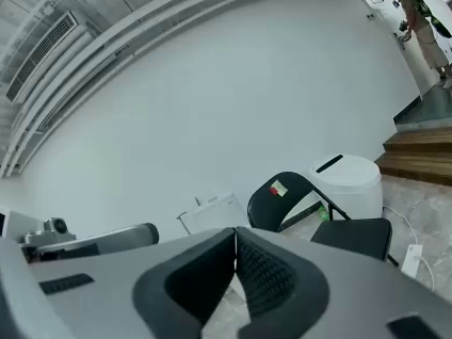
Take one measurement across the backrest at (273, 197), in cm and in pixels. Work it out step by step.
Physical span ~ 19.5 cm
Edges: (261, 186), (289, 211)
Apparent span = sqrt((289 - 261)**2 + (211 - 186)**2) = 38 px
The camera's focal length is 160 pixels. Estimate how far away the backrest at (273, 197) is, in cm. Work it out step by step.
Distance from the camera = focal length * physical span / apparent span = 160 * 19.5 / 38 = 82.1 cm
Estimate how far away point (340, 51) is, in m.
1.664
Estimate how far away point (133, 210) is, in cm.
164.9
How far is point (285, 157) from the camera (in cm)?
165.5
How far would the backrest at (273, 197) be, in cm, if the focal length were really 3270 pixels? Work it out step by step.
Distance from the camera = focal length * physical span / apparent span = 3270 * 19.5 / 38 = 1678.0 cm
